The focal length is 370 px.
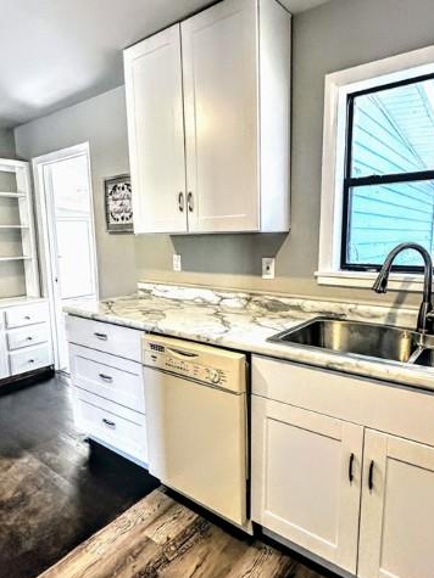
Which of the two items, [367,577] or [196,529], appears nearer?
[367,577]

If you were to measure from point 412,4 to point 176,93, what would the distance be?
1130 millimetres

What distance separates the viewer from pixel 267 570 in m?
1.51

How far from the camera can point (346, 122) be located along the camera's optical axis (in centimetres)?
188

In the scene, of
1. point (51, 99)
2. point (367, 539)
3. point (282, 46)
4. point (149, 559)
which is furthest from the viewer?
point (51, 99)

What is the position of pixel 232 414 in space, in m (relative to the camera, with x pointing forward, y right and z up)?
(1.53, 0.06, -0.52)

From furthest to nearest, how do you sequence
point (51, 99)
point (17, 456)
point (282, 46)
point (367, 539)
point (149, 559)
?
point (51, 99) → point (17, 456) → point (282, 46) → point (149, 559) → point (367, 539)

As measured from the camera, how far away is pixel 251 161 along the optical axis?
177 cm

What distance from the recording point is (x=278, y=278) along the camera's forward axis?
2.11m

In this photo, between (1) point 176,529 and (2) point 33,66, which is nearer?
(1) point 176,529

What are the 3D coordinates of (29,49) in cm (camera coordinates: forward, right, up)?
(218, -109, 140)

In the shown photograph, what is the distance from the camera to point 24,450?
7.80ft

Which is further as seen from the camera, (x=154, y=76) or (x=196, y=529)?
(x=154, y=76)

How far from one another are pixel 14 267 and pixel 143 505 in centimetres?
287

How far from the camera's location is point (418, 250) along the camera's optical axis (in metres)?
1.49

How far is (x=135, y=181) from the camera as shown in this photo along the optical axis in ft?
7.47

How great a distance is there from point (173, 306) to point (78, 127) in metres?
1.85

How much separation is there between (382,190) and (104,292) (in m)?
2.26

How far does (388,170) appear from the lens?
5.98 feet

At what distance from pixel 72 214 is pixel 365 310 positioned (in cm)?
332

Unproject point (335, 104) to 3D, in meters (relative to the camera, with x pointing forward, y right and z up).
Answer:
(1.84, 0.58, 0.90)

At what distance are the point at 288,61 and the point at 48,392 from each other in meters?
3.09

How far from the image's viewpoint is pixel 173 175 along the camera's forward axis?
6.84 feet
